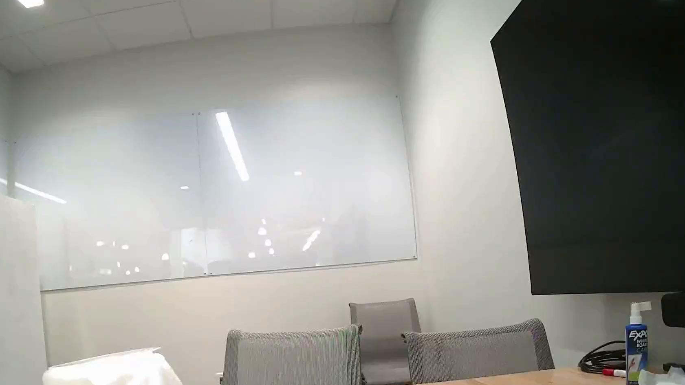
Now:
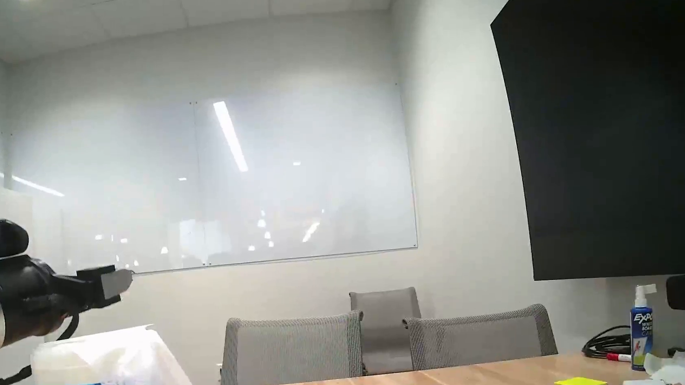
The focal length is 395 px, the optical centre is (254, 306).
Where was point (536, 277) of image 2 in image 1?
[534, 291]
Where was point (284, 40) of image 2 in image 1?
[286, 52]
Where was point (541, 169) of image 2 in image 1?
[539, 185]
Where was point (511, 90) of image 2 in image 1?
[510, 106]
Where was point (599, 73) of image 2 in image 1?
[597, 91]
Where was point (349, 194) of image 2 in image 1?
[350, 206]
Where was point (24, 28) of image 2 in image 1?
[29, 38]
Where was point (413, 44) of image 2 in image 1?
[414, 57]
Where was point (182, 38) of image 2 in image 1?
[186, 50]
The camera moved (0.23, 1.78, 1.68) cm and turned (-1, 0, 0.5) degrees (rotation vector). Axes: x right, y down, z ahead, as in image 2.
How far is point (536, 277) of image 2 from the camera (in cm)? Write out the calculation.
In image 1: (534, 291)
Lens distortion: too large to triangulate
Depth by eye ≈ 124.6 cm
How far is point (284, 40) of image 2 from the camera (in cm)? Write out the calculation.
In image 1: (286, 52)
Lens distortion: too large to triangulate
Depth by eye ≈ 272.8 cm
